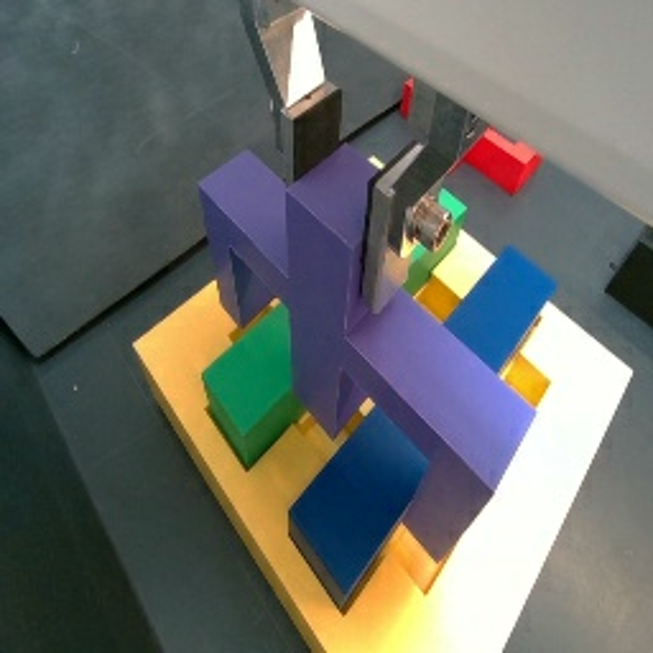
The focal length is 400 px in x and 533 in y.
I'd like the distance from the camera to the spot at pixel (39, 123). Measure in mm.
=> 290 mm from the camera.
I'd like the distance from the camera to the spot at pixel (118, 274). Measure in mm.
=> 323 mm from the camera.
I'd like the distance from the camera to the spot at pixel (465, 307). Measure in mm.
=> 242 mm from the camera.
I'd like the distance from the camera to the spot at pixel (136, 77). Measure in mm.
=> 323 mm from the camera.
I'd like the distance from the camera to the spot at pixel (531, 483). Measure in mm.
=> 220 mm from the camera.
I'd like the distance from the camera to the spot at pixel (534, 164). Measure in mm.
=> 435 mm from the camera.
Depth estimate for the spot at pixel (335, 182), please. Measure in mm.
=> Estimated at 137 mm.
